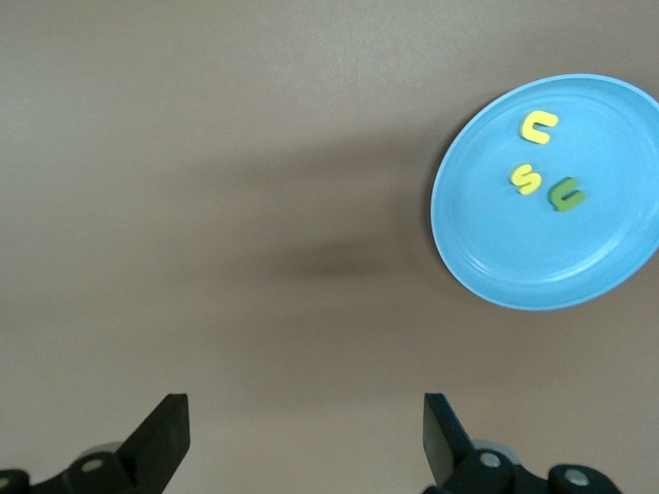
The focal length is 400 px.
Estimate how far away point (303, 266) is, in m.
0.376
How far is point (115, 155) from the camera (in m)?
0.348
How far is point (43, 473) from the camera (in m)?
0.495
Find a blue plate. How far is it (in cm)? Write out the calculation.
Position in the image: (515, 258)
Endpoints: (544, 78), (544, 309)
Apparent size = 309 - 78 = 231 px
True size ~ 19.3 cm
Depth = focal length * true size / apparent size = 400 * 19.3 / 231 = 33.4 cm
